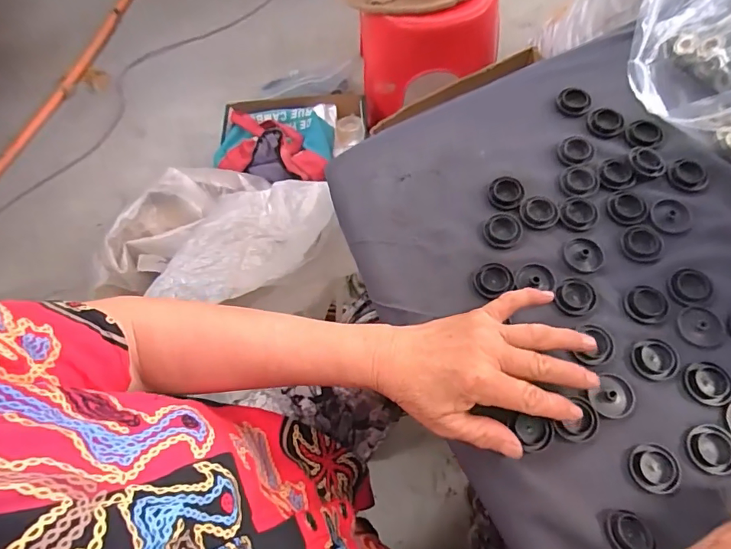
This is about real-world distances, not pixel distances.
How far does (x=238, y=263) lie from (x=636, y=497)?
45.2 centimetres

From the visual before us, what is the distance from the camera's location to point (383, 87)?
999 mm

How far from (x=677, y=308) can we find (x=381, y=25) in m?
0.766

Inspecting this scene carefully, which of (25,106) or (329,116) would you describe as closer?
(329,116)

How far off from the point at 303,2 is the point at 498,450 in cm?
131.8

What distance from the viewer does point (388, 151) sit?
0.467 meters

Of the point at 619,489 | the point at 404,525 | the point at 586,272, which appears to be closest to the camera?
the point at 619,489

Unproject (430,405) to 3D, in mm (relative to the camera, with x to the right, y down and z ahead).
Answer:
(46, 94, 332)

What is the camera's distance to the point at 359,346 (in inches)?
14.08

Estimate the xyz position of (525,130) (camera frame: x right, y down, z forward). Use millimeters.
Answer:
(159, -142, 475)

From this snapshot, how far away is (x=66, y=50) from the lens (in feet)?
4.548

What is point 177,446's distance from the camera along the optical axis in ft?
0.914

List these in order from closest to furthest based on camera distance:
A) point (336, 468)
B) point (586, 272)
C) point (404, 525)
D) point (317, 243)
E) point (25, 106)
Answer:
point (586, 272), point (336, 468), point (317, 243), point (404, 525), point (25, 106)

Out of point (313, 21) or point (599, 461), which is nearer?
point (599, 461)

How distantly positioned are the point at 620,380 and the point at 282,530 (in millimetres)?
274

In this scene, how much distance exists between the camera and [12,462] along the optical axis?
204mm

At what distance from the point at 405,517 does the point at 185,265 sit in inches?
21.38

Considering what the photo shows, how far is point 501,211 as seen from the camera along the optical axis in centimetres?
43.3

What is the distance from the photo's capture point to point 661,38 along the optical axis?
1.573 ft

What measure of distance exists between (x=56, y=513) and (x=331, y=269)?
1.555ft

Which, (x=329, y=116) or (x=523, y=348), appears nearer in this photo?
(x=523, y=348)

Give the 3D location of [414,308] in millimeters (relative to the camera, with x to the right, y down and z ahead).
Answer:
(42, 30, 402)

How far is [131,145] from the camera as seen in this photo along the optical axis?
114.9 cm
